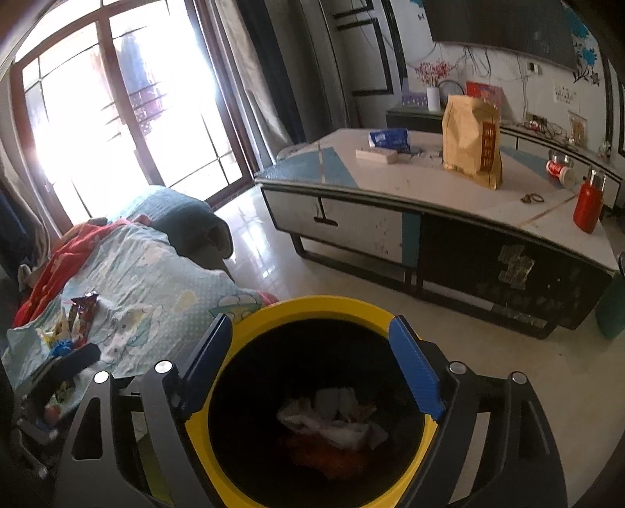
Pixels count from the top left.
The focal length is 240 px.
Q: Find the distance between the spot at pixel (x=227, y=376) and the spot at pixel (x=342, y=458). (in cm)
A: approx. 21.9 centimetres
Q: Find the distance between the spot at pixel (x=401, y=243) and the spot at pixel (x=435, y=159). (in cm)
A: approx. 35.5 centimetres
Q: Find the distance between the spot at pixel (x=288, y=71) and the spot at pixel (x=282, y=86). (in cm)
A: approx. 20.8 centimetres
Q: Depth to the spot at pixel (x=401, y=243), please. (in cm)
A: approx. 70.1 centimetres
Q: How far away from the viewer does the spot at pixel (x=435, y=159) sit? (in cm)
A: approx. 72.9 centimetres
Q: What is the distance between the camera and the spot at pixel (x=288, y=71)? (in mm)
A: approx. 1678 millimetres
